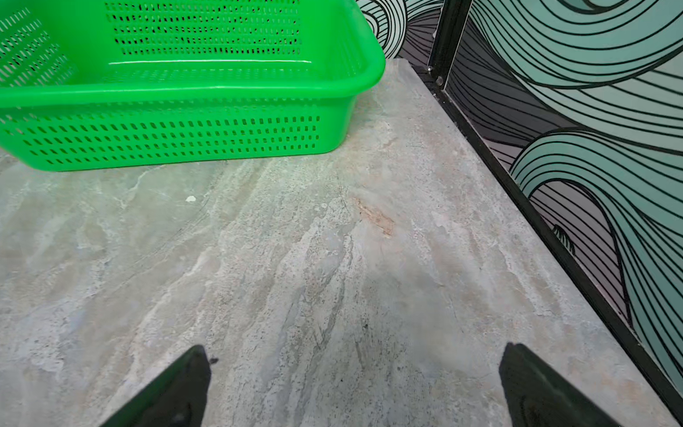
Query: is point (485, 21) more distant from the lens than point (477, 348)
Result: yes
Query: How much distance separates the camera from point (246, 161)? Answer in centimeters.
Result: 31.5 cm
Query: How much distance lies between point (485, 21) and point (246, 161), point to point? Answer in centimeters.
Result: 38.5 cm
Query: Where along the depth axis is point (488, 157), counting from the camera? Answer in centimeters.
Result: 42.6 cm
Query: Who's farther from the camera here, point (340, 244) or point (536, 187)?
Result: point (536, 187)
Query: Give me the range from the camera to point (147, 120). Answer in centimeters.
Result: 24.6 cm
